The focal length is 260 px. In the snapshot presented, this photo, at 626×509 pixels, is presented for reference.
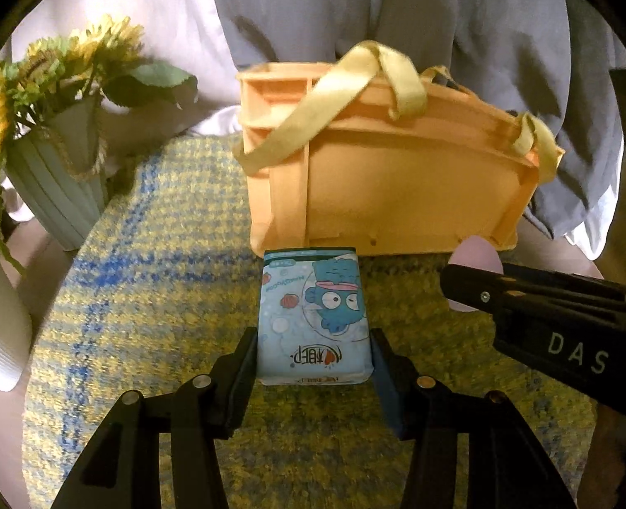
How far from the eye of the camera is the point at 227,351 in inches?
5.88

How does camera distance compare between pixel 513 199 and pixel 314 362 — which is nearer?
pixel 314 362

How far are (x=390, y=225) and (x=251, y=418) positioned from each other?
0.175 meters

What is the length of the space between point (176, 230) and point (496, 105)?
1.644 feet

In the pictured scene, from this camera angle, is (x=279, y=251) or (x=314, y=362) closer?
(x=314, y=362)

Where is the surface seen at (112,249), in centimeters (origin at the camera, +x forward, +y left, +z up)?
(20.6, 20.8, 0.9)

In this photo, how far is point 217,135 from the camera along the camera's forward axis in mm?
352

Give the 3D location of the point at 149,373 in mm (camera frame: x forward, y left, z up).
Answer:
(130, 109, -77)

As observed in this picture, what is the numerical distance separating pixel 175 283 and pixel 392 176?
18.5cm

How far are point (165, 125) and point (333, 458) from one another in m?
0.459

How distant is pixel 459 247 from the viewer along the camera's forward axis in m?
0.136

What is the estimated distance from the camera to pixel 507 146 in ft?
0.448

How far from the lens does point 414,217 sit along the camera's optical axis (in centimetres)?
20.1

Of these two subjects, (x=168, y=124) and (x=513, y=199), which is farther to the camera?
(x=168, y=124)

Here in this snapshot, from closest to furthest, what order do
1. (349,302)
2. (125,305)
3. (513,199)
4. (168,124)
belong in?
(349,302) → (125,305) → (513,199) → (168,124)

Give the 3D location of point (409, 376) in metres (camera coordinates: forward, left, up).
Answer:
(0.074, -0.032, -0.040)

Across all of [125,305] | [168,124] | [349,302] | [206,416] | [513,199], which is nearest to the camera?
[206,416]

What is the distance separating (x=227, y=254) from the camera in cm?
21.0

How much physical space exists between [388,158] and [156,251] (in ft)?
0.694

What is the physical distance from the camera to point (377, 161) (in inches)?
6.22

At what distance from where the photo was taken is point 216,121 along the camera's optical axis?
0.347 meters

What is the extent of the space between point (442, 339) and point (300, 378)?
0.121 meters

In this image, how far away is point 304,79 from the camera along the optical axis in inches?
4.16
